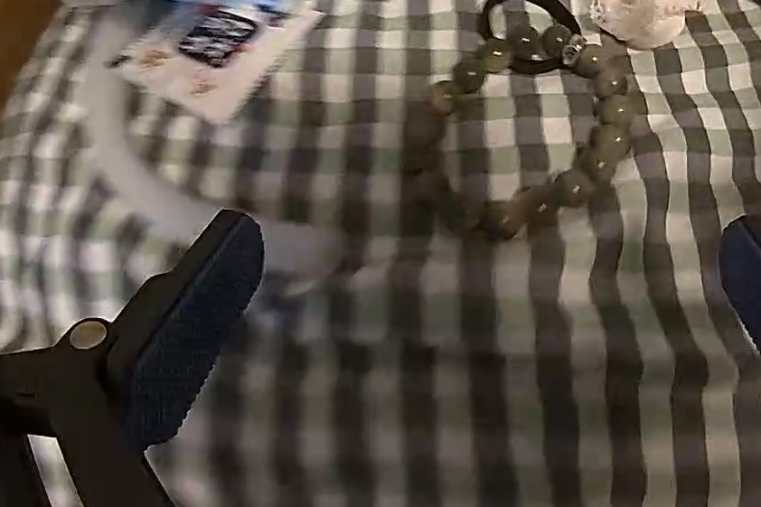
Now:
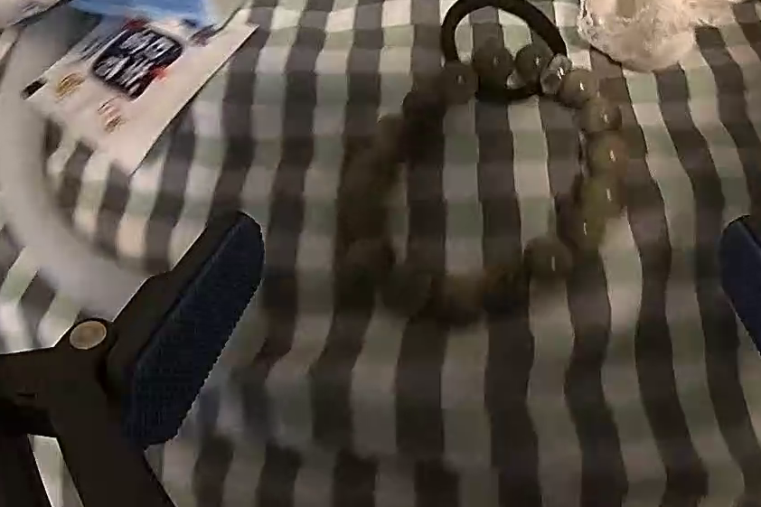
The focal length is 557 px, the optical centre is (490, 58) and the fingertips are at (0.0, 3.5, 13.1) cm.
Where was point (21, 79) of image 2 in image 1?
[105, 55]
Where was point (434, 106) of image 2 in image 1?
[476, 75]
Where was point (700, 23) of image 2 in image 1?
[690, 9]
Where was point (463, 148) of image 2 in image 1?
[501, 107]
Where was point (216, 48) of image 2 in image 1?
[289, 29]
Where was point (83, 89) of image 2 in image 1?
[171, 62]
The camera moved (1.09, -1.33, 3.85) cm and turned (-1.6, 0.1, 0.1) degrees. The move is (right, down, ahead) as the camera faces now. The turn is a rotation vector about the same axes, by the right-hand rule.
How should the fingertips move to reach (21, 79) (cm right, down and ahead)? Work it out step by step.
Same point in image 1: (105, 55)
Lens distortion: too large to triangulate
Depth by eye ≈ 14.3 cm
Right of the camera ≈ -16.4 cm
Down from the camera ≈ 0.7 cm
Offset = (right, down, depth) − fingertips = (-16.4, 0.7, 14.3) − (0.0, 3.5, 13.1) = (-16.4, -2.8, 1.2) cm
Between the fingers? no
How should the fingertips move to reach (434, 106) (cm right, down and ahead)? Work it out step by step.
Same point in image 1: (476, 75)
Lens distortion: small
Corrected for the turn = (476, 75) rotated by (1.6, -0.1, -0.1) degrees = (475, 59)
Parallax in y = 59 − 106 = -47 px
Pixels from centre = 59 − 58 = 1 px
Depth = (focal length × move down − pixels from centre × move ahead) / parallax = (557 × (-1.33) − 1 × 3.85) / (-47) = (-740.81 − 3.85) / (-47) = -744.66 / (-47) = 15.8 cm
Right of the camera = (x − centre x) × depth / focal length = (434 − 490) × 15.8 / 557 = -1.6 cm
Down from the camera = (y − centre y) × depth / focal length = (106 − 58) × 15.8 / 557 = 1.4 cm
Offset = (right, down, depth) − fingertips = (-1.6, 1.4, 15.8) − (0.0, 3.5, 13.1) = (-1.6, -2.1, 2.7) cm
Between the fingers? no
